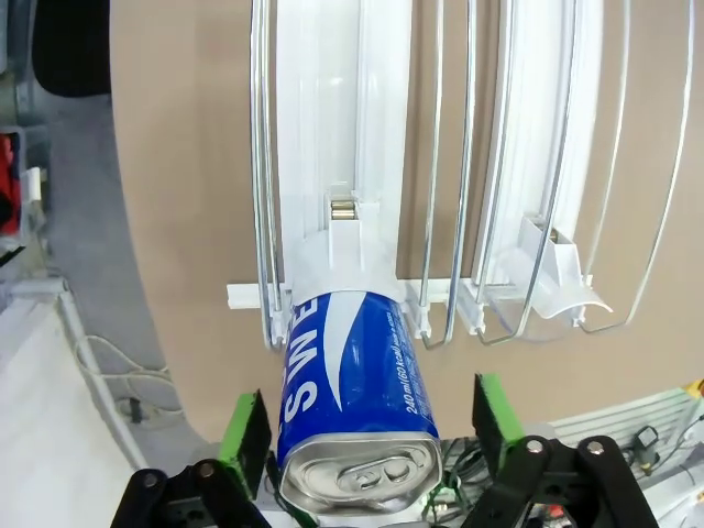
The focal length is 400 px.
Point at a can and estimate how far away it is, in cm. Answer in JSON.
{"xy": [358, 446], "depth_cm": 10.3}
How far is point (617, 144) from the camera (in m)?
0.21
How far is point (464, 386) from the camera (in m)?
0.30
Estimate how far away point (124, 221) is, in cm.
111.6
